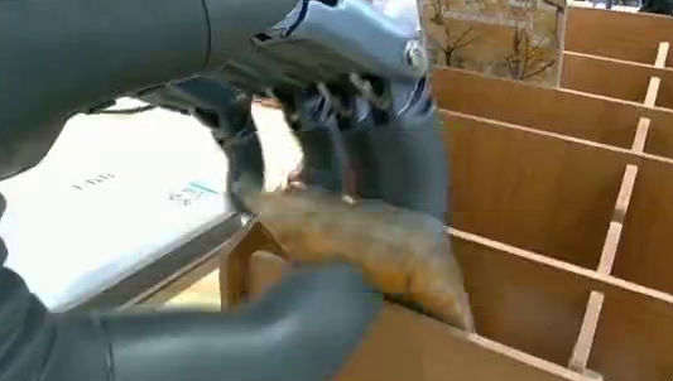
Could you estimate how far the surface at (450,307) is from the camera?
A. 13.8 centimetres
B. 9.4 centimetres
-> A. 13.8 centimetres
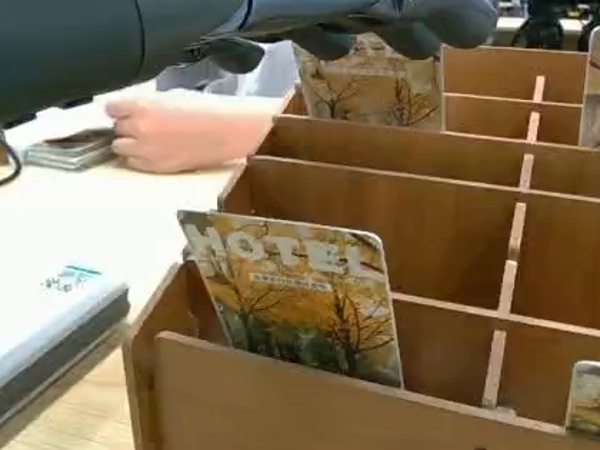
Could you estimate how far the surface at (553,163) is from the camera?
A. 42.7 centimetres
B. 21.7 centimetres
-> B. 21.7 centimetres
